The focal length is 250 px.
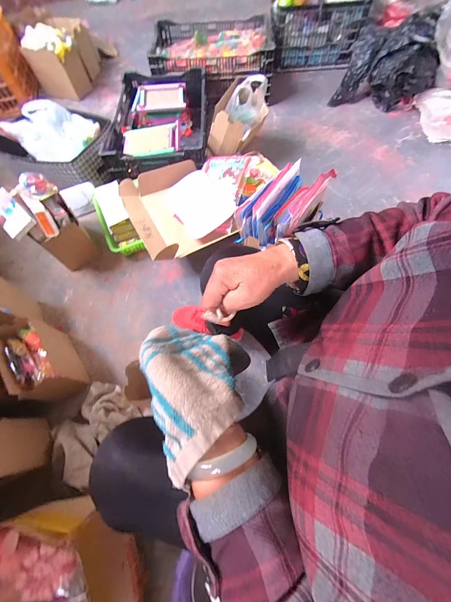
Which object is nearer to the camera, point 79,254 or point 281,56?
point 79,254

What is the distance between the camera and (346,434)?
0.579 ft

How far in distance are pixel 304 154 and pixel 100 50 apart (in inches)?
66.09

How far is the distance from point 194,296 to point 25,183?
626 millimetres

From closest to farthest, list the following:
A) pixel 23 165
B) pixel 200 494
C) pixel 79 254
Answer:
pixel 200 494 → pixel 79 254 → pixel 23 165

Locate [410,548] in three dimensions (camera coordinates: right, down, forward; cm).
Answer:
(9.0, 12.0, 12.4)

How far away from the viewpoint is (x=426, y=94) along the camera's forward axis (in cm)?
129.0

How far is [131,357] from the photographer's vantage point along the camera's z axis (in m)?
0.81

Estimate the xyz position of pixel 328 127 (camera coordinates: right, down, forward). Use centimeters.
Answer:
(52.7, -88.8, 129.6)

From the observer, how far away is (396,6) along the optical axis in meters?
1.30

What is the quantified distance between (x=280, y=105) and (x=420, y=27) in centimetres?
63.7

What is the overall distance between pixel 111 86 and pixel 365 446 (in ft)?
7.69

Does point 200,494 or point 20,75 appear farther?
point 20,75

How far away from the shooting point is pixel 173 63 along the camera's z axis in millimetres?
1264

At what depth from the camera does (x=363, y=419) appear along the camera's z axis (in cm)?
17.8

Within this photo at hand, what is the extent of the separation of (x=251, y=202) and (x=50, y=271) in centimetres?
80.2

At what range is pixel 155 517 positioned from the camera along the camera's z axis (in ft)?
1.03

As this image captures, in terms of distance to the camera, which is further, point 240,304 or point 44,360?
point 44,360

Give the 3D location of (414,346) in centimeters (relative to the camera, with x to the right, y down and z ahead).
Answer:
(12.9, 3.1, 17.4)

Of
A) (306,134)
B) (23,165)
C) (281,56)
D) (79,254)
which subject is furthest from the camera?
(281,56)

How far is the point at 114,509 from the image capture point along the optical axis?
0.30m

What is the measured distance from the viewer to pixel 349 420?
0.18 meters

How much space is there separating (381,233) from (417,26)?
153.5 centimetres
